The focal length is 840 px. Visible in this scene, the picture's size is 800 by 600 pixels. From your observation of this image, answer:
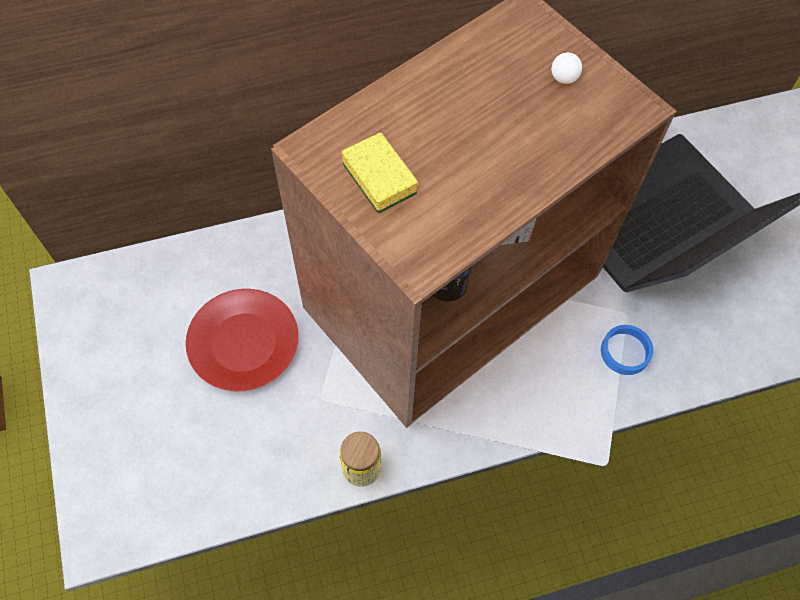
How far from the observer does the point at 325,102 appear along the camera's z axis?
1.677m

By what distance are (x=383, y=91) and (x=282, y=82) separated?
44.7 centimetres

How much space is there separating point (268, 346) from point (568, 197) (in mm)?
605

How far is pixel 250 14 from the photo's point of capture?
142.6 cm

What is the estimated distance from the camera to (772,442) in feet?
8.038

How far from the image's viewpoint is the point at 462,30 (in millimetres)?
1262

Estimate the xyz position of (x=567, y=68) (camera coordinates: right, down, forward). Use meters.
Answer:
(0.235, -0.325, 1.183)

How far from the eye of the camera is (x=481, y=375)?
5.071 ft

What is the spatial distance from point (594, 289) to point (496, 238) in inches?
23.20

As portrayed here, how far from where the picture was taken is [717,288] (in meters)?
1.636

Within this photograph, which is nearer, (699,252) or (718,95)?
(699,252)

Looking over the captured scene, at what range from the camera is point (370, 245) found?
3.585ft

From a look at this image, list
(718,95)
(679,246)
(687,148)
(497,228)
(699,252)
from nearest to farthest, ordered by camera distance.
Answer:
(497,228)
(699,252)
(679,246)
(687,148)
(718,95)

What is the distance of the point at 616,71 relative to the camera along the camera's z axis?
1230mm

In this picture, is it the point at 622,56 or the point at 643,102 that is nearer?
the point at 643,102

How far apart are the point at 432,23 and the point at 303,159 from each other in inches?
22.06

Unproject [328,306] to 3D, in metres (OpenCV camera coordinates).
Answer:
(-0.121, 0.011, 1.432)

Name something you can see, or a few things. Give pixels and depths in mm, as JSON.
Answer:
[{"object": "sponge", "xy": [379, 172], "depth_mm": 1108}, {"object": "plate", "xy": [242, 339], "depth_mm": 1569}]
